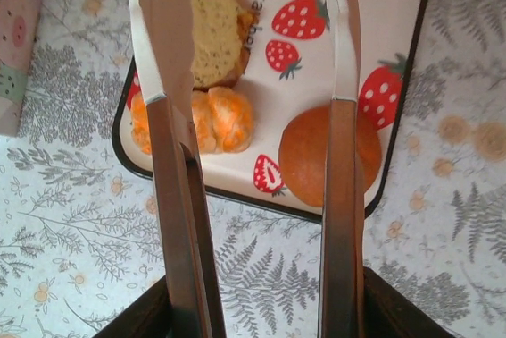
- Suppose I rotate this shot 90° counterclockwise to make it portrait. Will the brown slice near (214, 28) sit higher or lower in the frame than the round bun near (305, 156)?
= lower
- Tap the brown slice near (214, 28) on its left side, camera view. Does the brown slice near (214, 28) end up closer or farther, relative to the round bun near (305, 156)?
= closer
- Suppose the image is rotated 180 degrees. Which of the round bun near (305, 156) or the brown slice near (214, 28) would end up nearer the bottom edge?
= the brown slice
